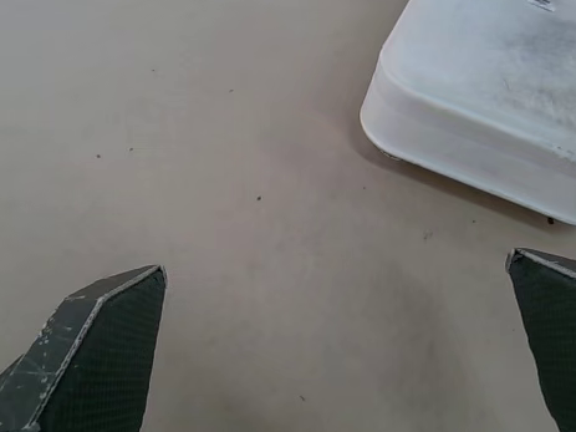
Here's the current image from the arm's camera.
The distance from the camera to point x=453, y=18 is 0.17 m.
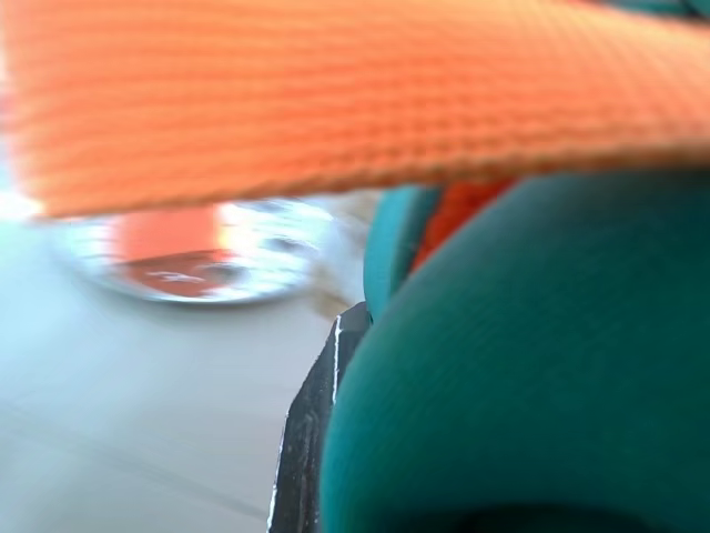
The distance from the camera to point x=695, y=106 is 0.05 m.
